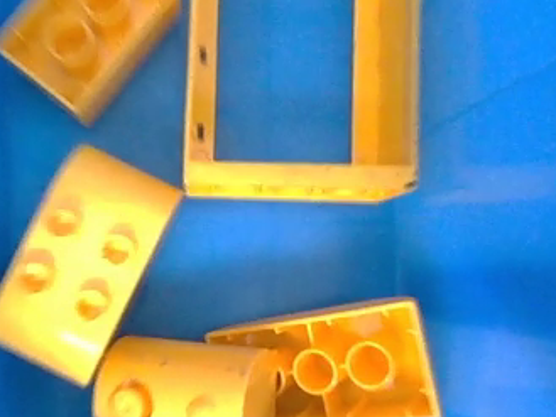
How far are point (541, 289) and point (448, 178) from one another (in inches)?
1.92

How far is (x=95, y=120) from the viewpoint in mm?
208

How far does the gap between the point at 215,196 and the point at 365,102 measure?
0.056m

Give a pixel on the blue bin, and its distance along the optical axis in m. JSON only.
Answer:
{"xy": [533, 189], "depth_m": 0.142}

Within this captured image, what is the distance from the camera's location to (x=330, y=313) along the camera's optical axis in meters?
0.185

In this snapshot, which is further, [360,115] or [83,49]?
[360,115]

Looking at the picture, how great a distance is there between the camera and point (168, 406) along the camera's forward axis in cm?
16.8

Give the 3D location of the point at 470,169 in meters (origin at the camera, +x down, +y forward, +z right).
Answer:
(-0.009, 0.168, 0.045)

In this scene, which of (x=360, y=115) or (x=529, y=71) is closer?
(x=529, y=71)

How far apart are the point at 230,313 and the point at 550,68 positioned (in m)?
0.115

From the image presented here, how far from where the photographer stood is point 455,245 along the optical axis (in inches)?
6.83

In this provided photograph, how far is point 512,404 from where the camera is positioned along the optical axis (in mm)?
147

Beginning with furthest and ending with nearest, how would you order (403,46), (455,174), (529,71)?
(403,46)
(455,174)
(529,71)

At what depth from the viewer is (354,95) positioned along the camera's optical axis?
0.725 feet

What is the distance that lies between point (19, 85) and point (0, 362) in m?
0.088

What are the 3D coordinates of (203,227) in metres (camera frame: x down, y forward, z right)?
(0.006, 0.211, -0.024)

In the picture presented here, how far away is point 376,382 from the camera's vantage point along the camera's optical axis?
179 millimetres

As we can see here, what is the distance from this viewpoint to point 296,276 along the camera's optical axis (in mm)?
214
